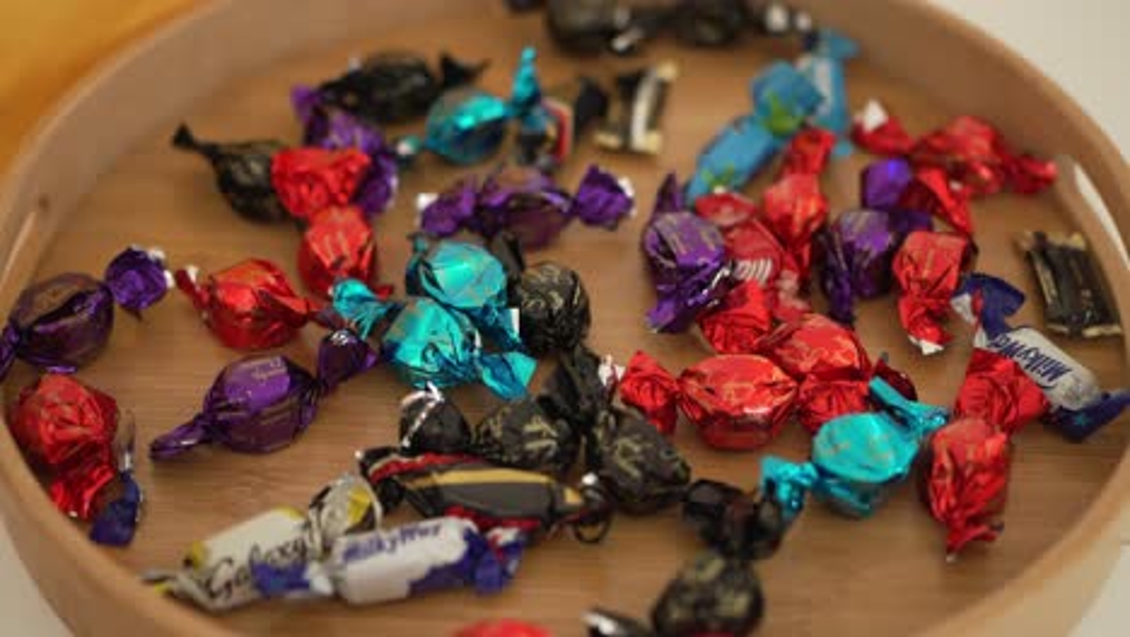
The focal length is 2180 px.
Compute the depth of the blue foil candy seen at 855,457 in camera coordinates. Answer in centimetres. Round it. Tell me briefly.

I'd estimate 60 cm.

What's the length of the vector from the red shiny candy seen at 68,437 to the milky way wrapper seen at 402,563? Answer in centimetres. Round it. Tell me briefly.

Estimated: 10 cm.

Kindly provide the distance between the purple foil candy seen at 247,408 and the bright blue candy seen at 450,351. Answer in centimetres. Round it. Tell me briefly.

That's roughly 6 cm.

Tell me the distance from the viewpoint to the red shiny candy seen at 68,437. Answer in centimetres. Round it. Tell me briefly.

Its depth is about 60 cm.

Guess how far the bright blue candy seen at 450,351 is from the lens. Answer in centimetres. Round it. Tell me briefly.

Somewhere near 63 cm.

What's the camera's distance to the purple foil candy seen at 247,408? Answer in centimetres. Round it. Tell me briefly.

61 cm from the camera.

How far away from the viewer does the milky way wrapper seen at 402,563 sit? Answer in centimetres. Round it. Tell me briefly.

I'd say 57 cm.

